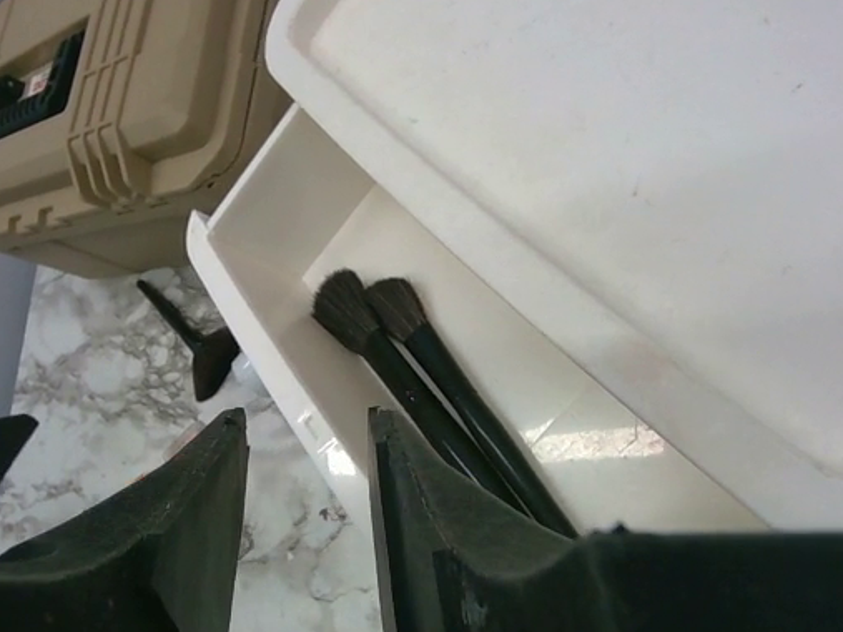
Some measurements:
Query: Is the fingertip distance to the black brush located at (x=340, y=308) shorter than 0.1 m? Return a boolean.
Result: false
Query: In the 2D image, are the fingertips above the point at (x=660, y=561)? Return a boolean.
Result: true
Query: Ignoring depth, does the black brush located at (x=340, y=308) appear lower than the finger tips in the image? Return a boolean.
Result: false
